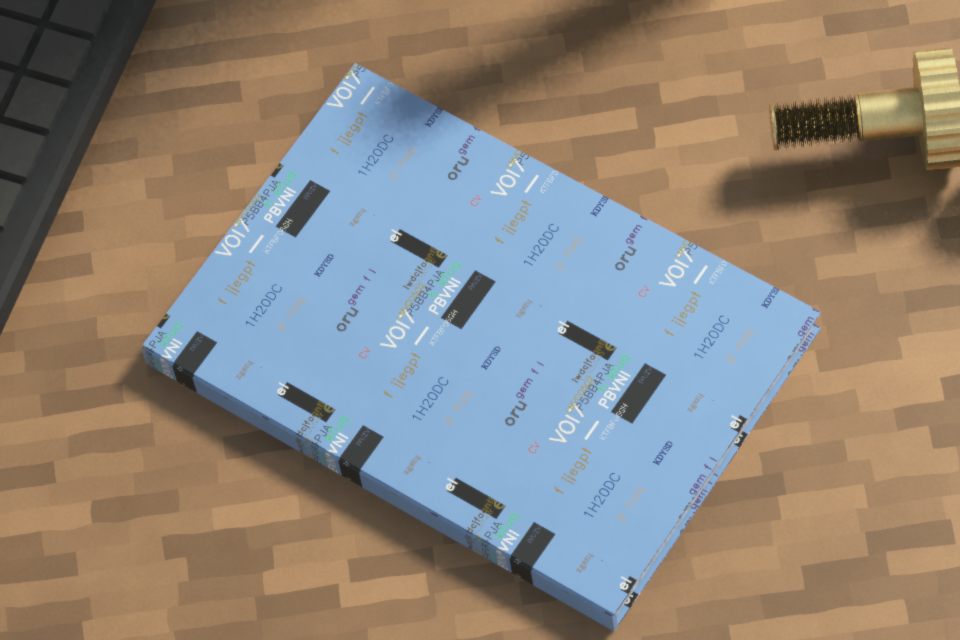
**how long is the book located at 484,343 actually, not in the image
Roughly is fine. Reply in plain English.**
That's around 0.2m.

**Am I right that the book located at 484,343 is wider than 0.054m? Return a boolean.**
true

